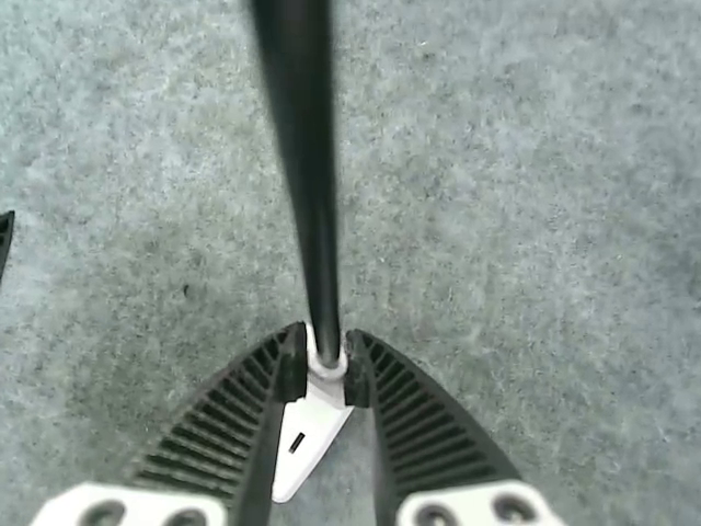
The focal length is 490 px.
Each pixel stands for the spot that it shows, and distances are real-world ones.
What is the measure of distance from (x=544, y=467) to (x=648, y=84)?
5.57 inches

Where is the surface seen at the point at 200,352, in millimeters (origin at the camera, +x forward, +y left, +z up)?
(173, 56, -31)

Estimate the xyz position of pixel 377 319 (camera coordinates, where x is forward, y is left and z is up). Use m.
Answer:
(0.172, -0.005, -0.020)

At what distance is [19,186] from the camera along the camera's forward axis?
0.19 m

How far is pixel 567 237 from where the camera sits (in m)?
0.17

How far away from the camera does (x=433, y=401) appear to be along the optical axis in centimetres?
10.0

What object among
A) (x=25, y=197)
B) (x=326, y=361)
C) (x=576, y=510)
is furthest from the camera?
(x=25, y=197)

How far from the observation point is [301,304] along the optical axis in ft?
0.57

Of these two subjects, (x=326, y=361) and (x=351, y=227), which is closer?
(x=326, y=361)

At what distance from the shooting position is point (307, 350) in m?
0.12

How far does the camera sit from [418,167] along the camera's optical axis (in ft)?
0.59

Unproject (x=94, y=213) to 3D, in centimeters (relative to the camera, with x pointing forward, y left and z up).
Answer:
(18.3, 9.9, 1.9)

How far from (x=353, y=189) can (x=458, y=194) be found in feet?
0.12

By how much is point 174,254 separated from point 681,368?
17.9 centimetres

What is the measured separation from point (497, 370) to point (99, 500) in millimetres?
128

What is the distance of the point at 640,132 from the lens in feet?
0.59

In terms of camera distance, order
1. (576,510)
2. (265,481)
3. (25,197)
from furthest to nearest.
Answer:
(25,197) > (576,510) > (265,481)

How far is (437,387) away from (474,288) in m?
0.07

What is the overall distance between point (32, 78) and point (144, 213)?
74 mm

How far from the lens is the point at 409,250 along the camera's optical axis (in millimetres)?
176

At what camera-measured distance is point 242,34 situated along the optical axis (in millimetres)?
192

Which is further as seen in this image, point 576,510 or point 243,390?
point 576,510

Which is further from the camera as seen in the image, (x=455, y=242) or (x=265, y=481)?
(x=455, y=242)
